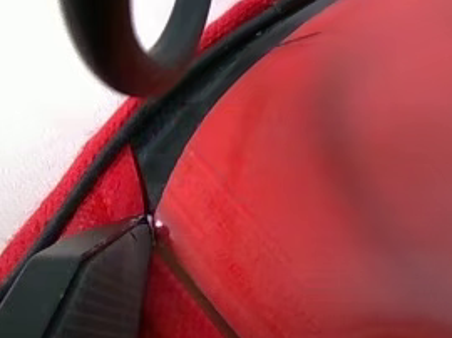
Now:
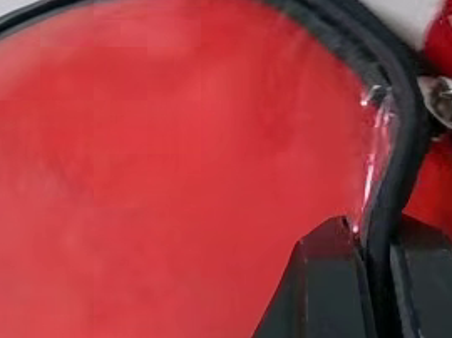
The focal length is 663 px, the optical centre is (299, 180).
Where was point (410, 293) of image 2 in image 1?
on the gripper
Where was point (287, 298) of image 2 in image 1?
on the gripper
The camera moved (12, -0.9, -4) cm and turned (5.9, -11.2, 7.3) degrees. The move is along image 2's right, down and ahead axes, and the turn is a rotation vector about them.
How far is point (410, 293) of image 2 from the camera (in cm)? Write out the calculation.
Same point in image 1: it moves with the camera, so can't triangulate
Estimated depth ≈ 7.2 cm
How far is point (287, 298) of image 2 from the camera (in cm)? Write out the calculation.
Same point in image 1: it moves with the camera, so can't triangulate
Estimated depth ≈ 7.3 cm
